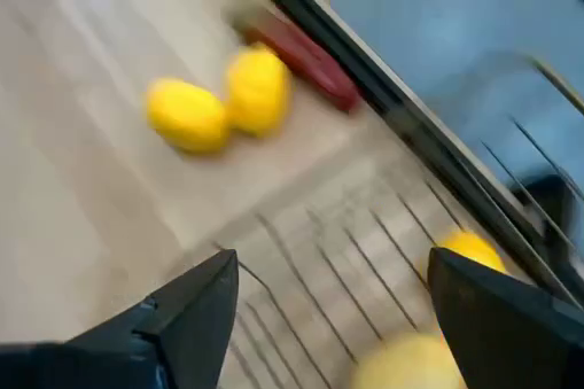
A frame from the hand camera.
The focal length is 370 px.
Query: Check whether the red pepper near column 300, row 57 sits less than 50 cm away from the jaw tips.
a: No b: Yes
Result: b
